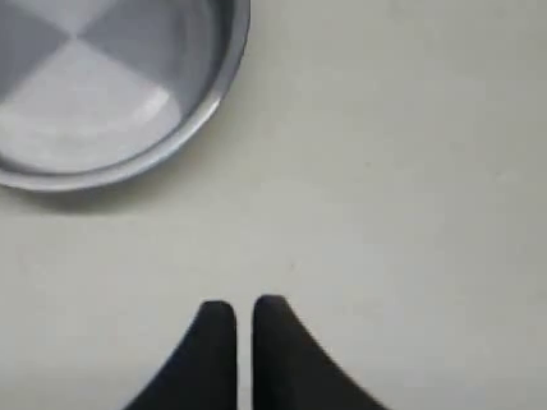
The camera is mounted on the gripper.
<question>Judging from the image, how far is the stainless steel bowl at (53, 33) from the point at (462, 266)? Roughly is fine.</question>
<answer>25 centimetres.</answer>
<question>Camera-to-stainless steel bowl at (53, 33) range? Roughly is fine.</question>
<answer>33 centimetres.</answer>
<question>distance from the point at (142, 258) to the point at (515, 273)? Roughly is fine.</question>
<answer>19 centimetres.</answer>
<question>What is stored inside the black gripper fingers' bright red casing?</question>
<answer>The gripper fingers have no bright red casing; they are plain black.</answer>
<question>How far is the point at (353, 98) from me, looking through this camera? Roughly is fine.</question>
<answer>34 centimetres.</answer>
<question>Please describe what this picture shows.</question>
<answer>The picture shows a round, silver-coloured metal dish partly in view on a plain, pale surface, with two dark gripper fingers at the bottom edge.</answer>
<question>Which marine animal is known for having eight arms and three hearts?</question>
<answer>The octopus</answer>
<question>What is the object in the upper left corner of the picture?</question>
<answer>It is a round, shiny metal dish resembling a bowl or pan.</answer>
